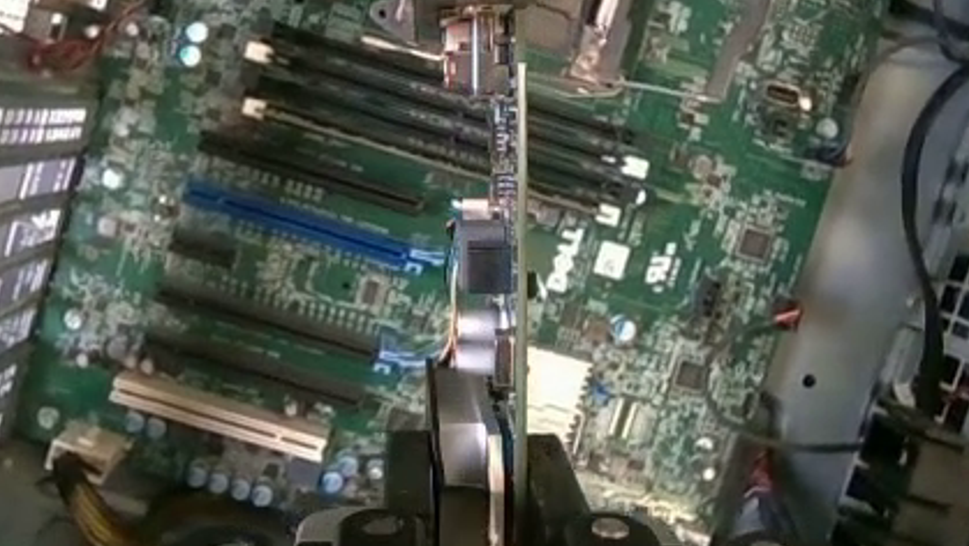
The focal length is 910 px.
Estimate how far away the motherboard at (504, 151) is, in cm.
35.7
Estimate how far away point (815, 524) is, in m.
0.362
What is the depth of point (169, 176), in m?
0.357
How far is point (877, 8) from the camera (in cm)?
35.1
